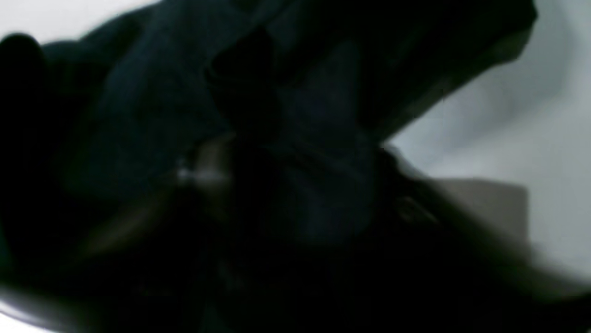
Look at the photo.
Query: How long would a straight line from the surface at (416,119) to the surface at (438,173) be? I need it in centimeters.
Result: 3.1 cm
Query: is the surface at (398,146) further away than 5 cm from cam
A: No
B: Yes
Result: B
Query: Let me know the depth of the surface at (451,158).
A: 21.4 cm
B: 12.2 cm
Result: B
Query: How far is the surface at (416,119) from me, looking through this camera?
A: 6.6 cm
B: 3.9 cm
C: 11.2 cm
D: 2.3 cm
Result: C
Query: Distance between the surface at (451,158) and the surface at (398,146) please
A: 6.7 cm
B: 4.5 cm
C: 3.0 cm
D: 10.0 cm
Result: C
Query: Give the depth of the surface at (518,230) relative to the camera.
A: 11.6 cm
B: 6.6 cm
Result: A
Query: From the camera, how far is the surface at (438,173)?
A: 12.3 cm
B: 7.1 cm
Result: A
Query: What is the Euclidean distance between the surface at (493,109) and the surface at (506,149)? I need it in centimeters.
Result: 1.9 cm
